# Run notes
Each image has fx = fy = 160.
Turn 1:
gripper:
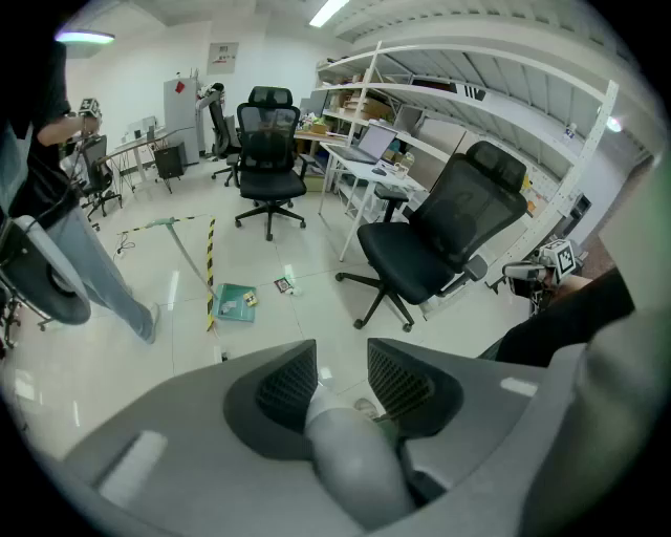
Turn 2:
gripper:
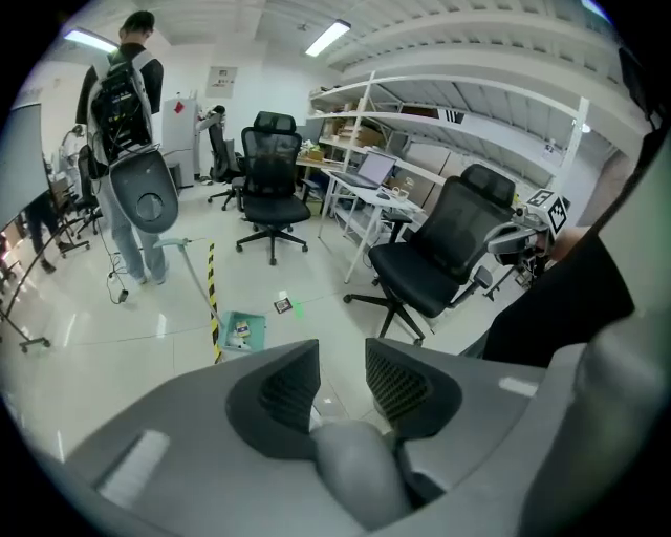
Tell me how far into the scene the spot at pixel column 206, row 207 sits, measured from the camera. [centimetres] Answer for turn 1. Around 138.6 centimeters
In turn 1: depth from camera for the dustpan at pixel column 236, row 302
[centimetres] Around 91.2 centimeters
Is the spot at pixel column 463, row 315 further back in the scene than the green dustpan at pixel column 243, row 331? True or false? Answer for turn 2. True
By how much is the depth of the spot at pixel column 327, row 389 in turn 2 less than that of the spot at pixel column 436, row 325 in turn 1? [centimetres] 45.6 centimeters
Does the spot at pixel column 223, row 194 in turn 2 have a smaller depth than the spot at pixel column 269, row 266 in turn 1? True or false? False
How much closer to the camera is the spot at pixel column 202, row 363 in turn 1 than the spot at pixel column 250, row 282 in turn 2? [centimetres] 46.9 centimeters
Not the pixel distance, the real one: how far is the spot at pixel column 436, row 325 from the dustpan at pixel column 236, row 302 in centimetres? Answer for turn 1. Around 156.0 centimeters
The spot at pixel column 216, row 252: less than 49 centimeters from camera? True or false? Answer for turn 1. False
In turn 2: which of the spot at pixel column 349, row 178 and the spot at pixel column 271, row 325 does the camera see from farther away The spot at pixel column 349, row 178
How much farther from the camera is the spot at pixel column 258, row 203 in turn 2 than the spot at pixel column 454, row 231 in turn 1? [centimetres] 32.8 centimeters
